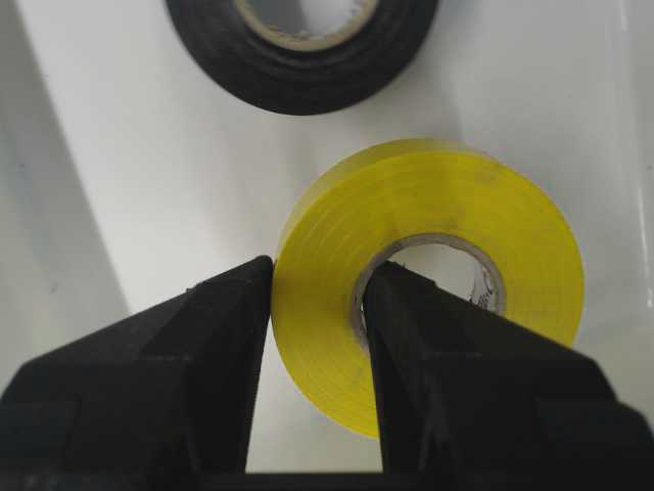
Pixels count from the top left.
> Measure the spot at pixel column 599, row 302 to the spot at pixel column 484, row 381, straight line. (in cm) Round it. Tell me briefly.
Approximately 15cm.
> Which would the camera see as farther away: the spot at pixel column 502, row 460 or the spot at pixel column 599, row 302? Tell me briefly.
I think the spot at pixel column 599, row 302.
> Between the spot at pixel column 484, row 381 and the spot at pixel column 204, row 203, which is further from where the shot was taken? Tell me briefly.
The farther one is the spot at pixel column 204, row 203.
